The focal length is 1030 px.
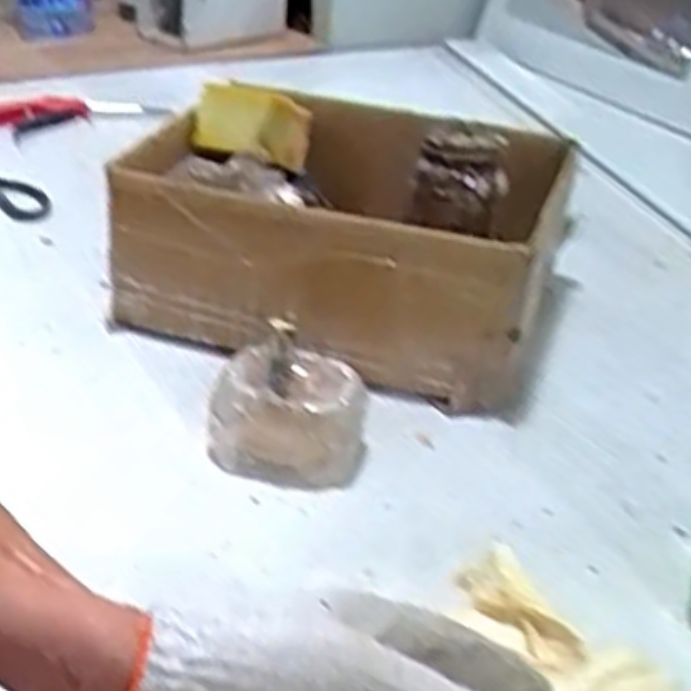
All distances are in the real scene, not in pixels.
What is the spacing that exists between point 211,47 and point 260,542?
1.146 metres

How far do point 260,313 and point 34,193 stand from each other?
1.290 ft

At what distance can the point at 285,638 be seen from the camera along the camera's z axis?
33.3 centimetres

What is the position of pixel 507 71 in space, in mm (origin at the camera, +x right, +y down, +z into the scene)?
(221, -378, 1569)

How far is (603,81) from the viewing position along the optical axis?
62.40 inches

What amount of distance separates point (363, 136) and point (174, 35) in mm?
742

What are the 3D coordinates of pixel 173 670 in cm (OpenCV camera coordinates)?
(-5.7, 10.7, 32.6)

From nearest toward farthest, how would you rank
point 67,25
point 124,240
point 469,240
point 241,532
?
point 241,532, point 469,240, point 124,240, point 67,25

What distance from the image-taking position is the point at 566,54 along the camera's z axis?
1605 millimetres

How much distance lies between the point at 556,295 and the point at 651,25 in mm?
1618

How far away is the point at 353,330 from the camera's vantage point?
76.1cm

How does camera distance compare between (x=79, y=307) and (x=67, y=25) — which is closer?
(x=79, y=307)

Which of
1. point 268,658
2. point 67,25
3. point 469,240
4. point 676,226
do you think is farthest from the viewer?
point 67,25

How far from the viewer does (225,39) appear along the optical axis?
1610 mm

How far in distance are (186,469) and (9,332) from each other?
8.89 inches

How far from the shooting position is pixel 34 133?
3.941 feet

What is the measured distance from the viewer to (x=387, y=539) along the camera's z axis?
0.637 meters

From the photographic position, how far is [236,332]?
2.596 feet

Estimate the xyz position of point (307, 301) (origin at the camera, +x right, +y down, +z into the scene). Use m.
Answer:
(-0.030, -0.030, 0.762)

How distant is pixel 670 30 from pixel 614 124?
3.054ft

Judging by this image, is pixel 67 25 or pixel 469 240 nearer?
pixel 469 240

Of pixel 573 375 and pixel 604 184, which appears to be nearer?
pixel 573 375

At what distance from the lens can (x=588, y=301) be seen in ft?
3.174
